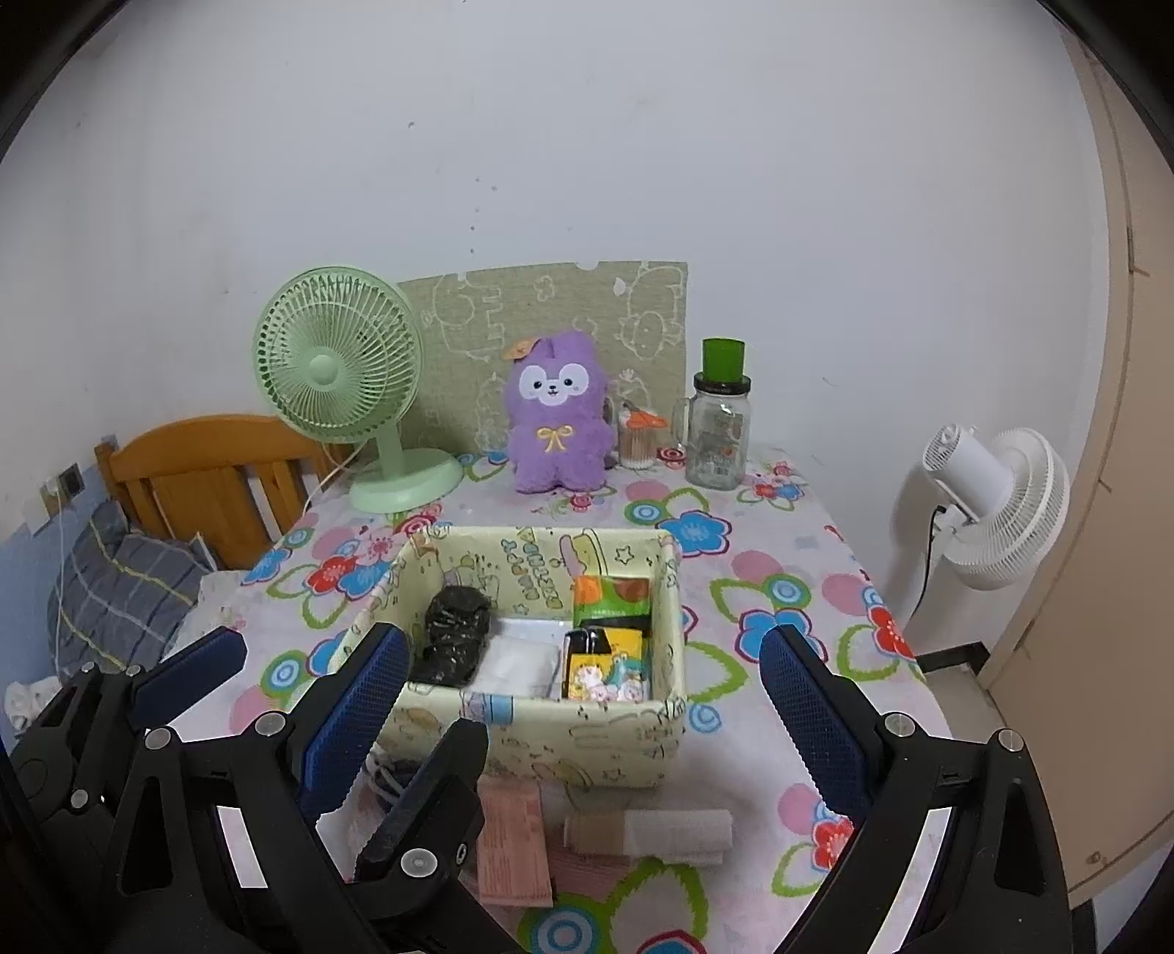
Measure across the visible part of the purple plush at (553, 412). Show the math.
True size ≈ 12.2 cm
Edge pixels: (509, 415), (602, 409)
Size in pixels = √((602 − 509)² + (415 − 409)²) = 93 px
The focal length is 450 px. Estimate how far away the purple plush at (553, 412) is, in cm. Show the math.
Distance from the camera = focal length × true size / size in pixels = 450 × 12.2 / 93 = 59.0 cm
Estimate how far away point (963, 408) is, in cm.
61.1
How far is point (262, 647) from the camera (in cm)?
34.5
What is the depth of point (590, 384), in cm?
57.1
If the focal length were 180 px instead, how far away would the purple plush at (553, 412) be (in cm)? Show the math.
Distance from the camera = focal length × true size / size in pixels = 180 × 12.2 / 93 = 23.6 cm
